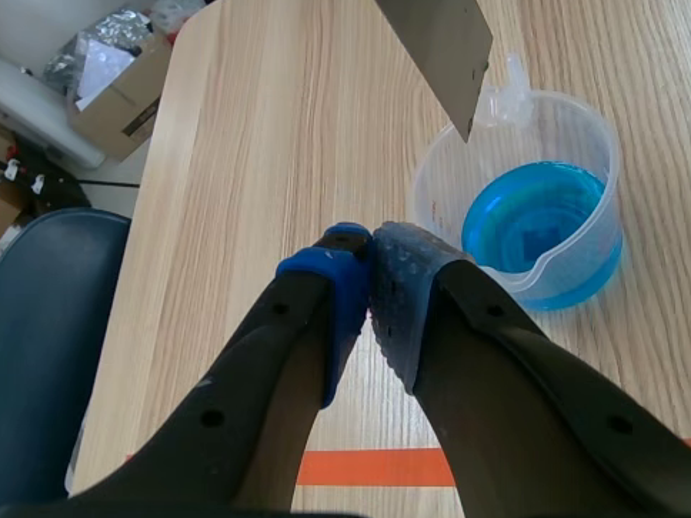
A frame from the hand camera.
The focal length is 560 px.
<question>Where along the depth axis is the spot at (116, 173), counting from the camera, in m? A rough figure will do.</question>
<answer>2.27 meters</answer>
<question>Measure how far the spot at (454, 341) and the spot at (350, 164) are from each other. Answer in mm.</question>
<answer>355 millimeters</answer>
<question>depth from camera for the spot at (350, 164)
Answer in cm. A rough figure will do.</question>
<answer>44 centimeters</answer>
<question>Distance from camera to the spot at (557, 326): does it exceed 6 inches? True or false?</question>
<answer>True</answer>
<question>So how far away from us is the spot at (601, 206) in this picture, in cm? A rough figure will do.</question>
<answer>23 centimeters</answer>
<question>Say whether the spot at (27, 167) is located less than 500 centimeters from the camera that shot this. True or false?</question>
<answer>True</answer>
